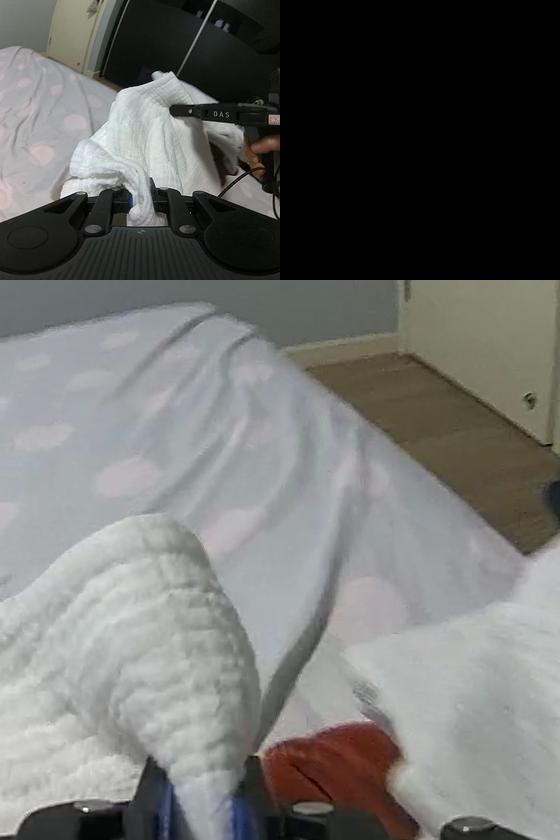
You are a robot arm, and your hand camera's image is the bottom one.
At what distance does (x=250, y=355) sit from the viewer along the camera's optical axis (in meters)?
0.982

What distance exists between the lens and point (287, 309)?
190.7 cm

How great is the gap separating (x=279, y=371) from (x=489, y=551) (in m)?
0.451

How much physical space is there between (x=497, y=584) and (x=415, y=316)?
146.7 cm

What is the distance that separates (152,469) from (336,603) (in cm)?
27.6

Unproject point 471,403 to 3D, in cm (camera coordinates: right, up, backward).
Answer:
(46.3, 37.7, -168.4)

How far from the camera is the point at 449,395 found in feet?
5.662

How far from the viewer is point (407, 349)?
6.387 ft

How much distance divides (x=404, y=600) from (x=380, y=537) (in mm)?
86

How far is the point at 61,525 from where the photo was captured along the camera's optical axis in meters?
0.642

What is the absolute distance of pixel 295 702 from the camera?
454 millimetres

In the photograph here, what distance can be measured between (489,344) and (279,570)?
46.65 inches

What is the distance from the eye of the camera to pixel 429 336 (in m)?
1.790

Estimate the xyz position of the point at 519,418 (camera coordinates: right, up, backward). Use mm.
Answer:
(521, 307, -1502)

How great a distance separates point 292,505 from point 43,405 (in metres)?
0.432

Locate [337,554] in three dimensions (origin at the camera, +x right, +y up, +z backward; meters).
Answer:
(0.046, 0.004, -0.583)

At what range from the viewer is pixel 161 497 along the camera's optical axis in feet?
2.196

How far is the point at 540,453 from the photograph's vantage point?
1.451m
